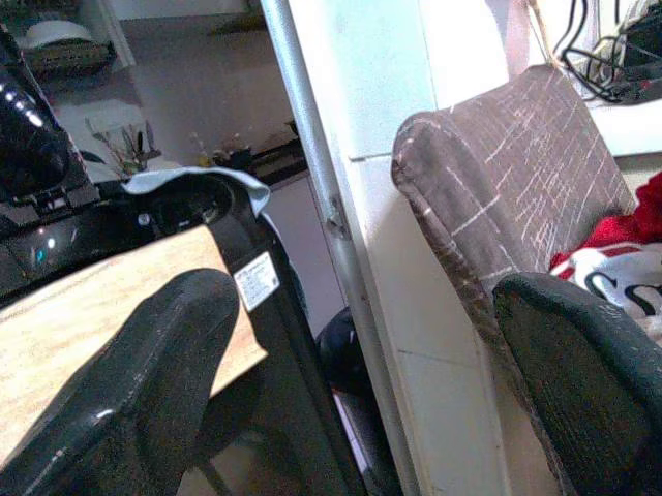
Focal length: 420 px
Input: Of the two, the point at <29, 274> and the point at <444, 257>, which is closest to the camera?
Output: point at <444, 257>
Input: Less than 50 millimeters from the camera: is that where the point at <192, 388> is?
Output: nope
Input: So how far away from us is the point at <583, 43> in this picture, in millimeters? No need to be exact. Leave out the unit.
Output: 692
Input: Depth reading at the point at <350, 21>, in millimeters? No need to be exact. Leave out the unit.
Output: 408
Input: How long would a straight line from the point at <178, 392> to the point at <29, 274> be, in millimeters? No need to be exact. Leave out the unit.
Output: 642
